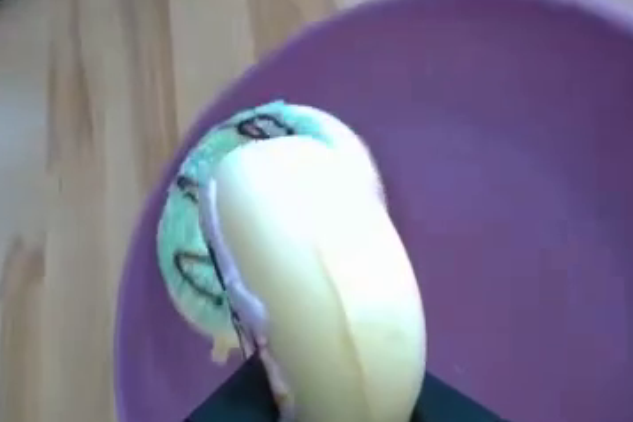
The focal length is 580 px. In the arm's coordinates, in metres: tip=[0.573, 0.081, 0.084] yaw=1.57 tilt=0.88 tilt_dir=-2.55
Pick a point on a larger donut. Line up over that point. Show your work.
Larger donut: pixel (311, 355)
Where the gripper would land: (457, 419)
Gap right in the picture ≈ 0.012 m, ignoring height (the point only appears left of the landing spot because of the viewpoint)
Gap up in the picture ≈ -0.002 m
Picture right, in the arm's axes = (cos(yaw), sin(yaw)) = (cos(1.57), sin(1.57)) = (0.001, 1.000)
Picture up, in the arm's axes = (-sin(yaw), cos(yaw)) = (-1.000, 0.001)
Move = gap right × picture right + gap up × picture up = 0.012 × (0.001, 1.000) + (-0.002) × (-1.000, 0.001) = (0.002, 0.012) m
New position = tip + move = (0.573, 0.081) + (0.002, 0.012) = (0.575, 0.093) m
Distance to move = √(0.002² + 0.012²) = 0.012 m
Lined up before moving (within 0.02 m)? 0.012 < 0.02, so yes
